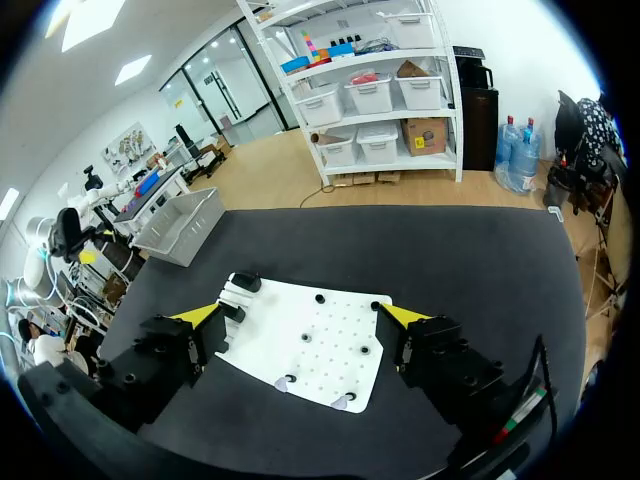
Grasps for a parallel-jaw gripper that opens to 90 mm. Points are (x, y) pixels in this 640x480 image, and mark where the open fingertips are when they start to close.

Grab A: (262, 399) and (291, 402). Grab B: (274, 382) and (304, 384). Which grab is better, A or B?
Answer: B

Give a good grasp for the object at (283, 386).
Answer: [[271, 382], [307, 382]]

